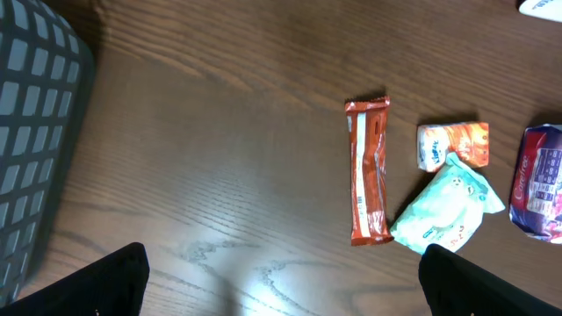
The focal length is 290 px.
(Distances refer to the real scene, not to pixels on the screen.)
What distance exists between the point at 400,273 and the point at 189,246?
276mm

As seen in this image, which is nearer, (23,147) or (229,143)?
(23,147)

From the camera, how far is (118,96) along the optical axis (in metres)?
0.34

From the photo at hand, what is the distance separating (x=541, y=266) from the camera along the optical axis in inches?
14.72

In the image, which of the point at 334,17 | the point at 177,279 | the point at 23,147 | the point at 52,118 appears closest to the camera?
the point at 23,147

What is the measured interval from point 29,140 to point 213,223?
203mm

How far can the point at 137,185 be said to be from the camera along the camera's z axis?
13.94 inches

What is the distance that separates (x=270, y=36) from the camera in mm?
342

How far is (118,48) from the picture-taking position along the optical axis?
0.34 m

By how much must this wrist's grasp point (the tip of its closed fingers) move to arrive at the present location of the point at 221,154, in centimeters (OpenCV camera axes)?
(-7.4, -4.0, 25.8)

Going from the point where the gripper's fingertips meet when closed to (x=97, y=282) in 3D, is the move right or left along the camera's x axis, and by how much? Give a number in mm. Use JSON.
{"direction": "left", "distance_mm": 46}

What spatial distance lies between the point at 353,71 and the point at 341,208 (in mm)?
171

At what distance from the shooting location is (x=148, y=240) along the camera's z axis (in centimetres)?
36.1

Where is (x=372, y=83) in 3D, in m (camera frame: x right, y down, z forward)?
(0.111, -0.092, 0.349)

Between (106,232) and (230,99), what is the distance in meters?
0.23

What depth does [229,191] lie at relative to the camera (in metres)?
0.36

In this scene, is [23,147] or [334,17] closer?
[23,147]

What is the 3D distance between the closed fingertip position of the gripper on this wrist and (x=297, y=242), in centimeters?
28.0

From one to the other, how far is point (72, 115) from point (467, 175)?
0.45 m

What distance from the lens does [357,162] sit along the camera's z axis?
34.3 cm

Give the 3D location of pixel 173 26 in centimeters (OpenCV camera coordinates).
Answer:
(-13.1, -15.8, 33.9)

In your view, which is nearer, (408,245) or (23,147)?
(23,147)

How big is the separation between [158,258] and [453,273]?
0.36 metres

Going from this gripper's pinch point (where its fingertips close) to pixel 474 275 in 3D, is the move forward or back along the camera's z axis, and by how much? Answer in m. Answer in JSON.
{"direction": "back", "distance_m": 0.025}

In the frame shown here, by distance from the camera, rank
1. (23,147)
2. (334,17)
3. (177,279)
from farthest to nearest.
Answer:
(177,279) > (334,17) > (23,147)

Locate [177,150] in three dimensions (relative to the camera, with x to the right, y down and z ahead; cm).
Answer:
(-12.9, -1.0, 35.1)

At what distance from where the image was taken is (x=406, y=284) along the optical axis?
372 millimetres
